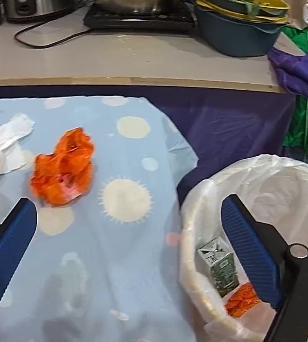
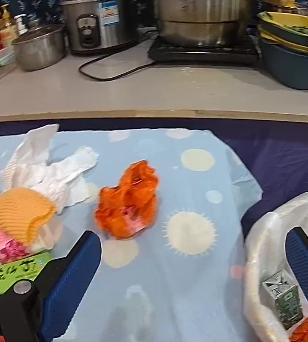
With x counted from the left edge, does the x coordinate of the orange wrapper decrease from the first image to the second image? no
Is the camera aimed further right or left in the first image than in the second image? right
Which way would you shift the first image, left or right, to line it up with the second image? right
